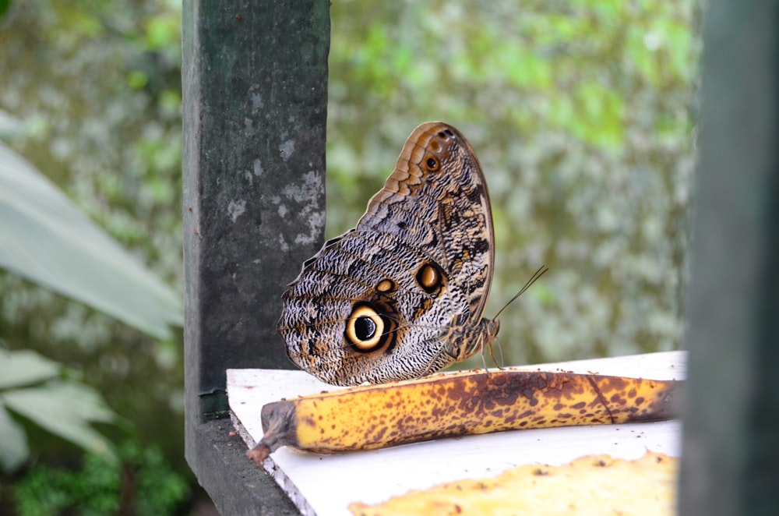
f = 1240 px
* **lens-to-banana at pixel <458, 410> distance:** 43.7 centimetres
